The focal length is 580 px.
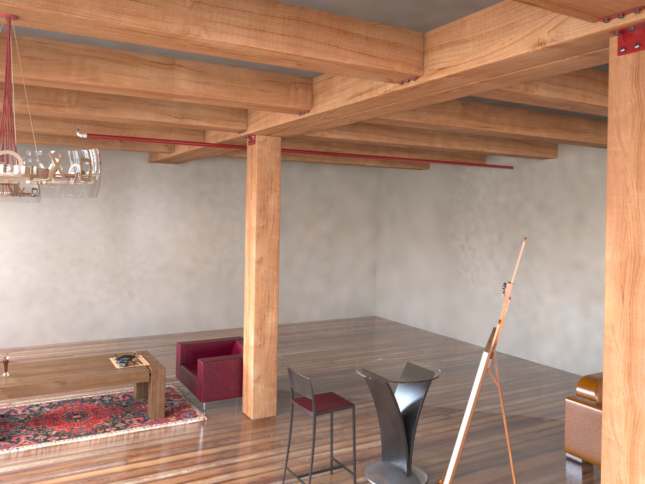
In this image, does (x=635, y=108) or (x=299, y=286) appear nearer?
(x=635, y=108)

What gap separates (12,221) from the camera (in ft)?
30.2

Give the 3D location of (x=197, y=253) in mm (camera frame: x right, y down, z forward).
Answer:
(-2315, 202, 10712)

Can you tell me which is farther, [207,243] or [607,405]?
[207,243]

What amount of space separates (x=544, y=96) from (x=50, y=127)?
5273 millimetres

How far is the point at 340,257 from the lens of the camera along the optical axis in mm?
12232

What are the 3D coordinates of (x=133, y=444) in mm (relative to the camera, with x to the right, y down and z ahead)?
(-1816, 1937, 5636)

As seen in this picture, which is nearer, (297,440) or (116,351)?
(297,440)

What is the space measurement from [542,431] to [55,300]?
7.62m

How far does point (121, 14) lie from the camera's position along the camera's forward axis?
265cm

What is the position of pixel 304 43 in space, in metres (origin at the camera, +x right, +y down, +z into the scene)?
(-0.10, -1.09, 3.13)

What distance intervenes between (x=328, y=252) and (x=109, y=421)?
6619 millimetres

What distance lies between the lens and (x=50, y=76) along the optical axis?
3839 mm

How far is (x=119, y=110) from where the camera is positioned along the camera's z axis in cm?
545

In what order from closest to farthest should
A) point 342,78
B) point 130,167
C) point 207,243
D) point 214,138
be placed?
point 342,78 → point 214,138 → point 130,167 → point 207,243

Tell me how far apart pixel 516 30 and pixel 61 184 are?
230 cm

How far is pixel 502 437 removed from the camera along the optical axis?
19.5 feet

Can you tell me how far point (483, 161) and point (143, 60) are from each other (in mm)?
6952

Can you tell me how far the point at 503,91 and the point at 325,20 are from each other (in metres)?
1.47

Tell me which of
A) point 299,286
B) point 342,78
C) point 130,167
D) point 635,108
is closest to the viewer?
point 635,108

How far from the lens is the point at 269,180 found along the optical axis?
626 cm

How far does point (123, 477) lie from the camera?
4.94 m

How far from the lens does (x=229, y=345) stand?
293 inches
